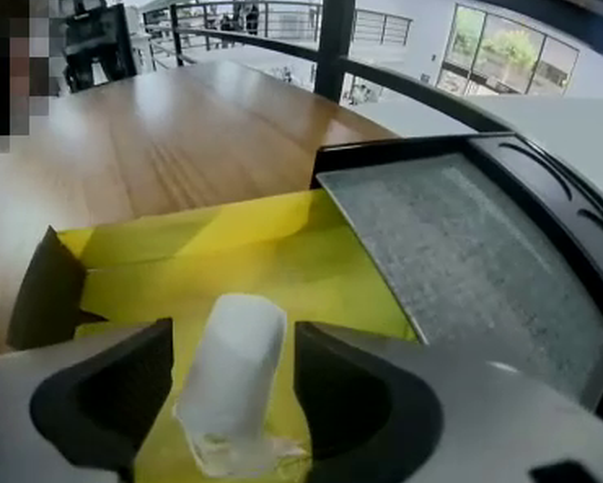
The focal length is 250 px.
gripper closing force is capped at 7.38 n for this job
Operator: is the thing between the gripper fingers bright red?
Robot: no, it's white
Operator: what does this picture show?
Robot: a gripper with dark fingers is around a white object over an open yellow box, with a grey metal tray to the right.
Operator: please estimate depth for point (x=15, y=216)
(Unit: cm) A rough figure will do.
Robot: 15 centimeters.
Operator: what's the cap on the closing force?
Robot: 7.38 n
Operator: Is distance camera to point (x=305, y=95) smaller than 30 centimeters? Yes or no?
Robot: No.
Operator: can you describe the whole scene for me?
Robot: a gripper's two dark fingers are on either side of a whitish object above a yellow box on a wooden surface. a dark-edged tray with a grey metal surface sits to the right. behind it there are black railings, a bright open space and a window with greenery outside.
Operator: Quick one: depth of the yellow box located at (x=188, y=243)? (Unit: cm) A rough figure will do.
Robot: 16 centimeters.
